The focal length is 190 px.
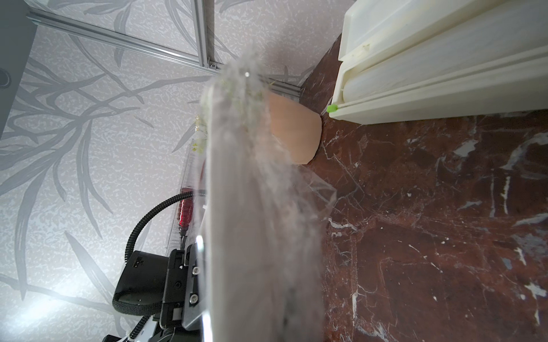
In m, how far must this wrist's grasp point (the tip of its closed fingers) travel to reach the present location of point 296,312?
0.027

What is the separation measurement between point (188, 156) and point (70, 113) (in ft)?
1.317

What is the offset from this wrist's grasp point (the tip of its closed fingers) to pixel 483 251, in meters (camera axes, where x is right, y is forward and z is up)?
(0.205, 0.089, -0.020)

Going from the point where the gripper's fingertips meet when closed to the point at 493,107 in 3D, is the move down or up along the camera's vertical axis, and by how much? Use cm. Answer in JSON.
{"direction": "up", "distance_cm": 10.5}

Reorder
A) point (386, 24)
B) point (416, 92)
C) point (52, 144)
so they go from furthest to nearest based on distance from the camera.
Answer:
point (52, 144) → point (386, 24) → point (416, 92)

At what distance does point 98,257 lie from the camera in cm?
63.4

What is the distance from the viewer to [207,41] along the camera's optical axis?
64.4 centimetres

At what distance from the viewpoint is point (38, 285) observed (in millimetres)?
593

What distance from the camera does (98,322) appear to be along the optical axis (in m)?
0.618

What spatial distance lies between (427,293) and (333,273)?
0.189 meters

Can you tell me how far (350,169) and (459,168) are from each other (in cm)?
18.6

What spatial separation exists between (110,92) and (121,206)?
38.2cm

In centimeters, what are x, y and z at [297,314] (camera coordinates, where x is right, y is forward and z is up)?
(1.1, 7.0, -4.8)

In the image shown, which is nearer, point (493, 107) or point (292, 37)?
point (493, 107)

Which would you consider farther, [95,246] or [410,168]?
[95,246]

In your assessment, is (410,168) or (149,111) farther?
(149,111)

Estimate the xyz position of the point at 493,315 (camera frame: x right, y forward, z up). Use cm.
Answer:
(20.1, 17.1, -11.8)

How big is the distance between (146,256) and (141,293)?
0.038 metres

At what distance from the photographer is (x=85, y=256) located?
626mm

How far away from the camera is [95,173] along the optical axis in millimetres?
653

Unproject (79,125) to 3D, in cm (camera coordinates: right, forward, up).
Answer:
(-64.1, 65.6, 14.8)

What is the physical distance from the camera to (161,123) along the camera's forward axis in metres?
0.717

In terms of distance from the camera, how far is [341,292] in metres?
0.362

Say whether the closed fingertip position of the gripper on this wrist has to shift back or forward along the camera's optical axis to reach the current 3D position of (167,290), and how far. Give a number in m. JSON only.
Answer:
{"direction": "forward", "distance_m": 0.085}

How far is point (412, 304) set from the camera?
237 mm

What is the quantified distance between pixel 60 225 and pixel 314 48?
974mm

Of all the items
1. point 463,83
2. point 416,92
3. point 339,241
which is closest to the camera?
point 463,83
